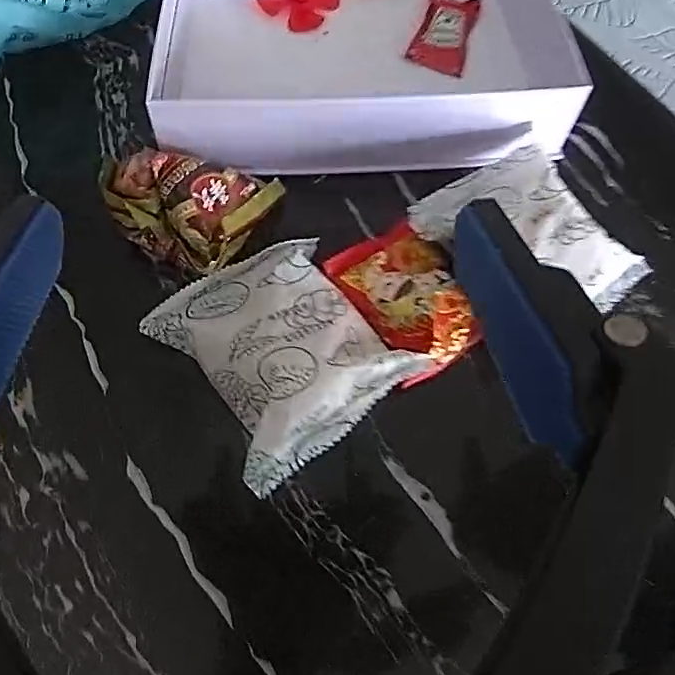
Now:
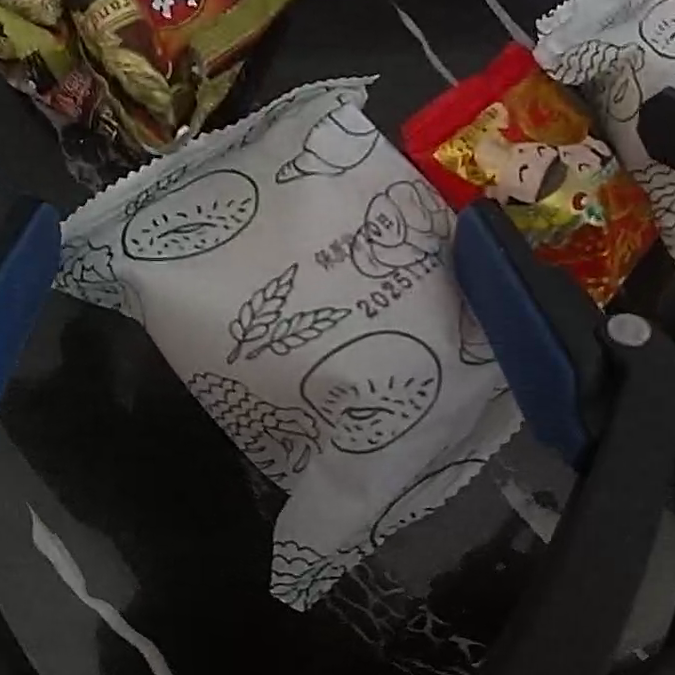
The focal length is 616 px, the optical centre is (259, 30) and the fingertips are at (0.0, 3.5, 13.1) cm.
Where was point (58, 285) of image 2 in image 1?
[153, 332]
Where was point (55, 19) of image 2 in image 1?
[157, 211]
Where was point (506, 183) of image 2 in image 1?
[377, 291]
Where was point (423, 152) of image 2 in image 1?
[335, 275]
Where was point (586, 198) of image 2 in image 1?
[422, 300]
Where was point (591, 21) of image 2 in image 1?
[448, 204]
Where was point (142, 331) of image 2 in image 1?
[193, 361]
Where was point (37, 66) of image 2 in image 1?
[147, 233]
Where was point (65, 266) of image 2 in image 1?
[160, 325]
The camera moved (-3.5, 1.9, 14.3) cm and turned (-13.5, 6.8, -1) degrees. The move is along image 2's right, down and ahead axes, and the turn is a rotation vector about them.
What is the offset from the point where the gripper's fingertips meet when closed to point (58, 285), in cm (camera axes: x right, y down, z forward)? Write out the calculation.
Same point in image 1: (153, 332)
Lens distortion: too large to triangulate
Depth ≈ 11.8 cm
Right of the camera ≈ -4.3 cm
Down from the camera ≈ 5.4 cm
Offset = (right, down, depth) - fingertips = (-4.3, 5.4, 11.8) - (0.0, 3.5, 13.1) = (-4.3, 1.9, -1.3) cm
Between the fingers? maybe
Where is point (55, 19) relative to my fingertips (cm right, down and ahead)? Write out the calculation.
Same point in image 1: (157, 211)
Lens distortion: too large to triangulate
Depth ≈ 12.5 cm
Right of the camera ≈ -4.3 cm
Down from the camera ≈ -0.2 cm
Offset = (right, down, depth) - fingertips = (-4.3, -0.2, 12.5) - (0.0, 3.5, 13.1) = (-4.3, -3.7, -0.6) cm
Between the fingers? no
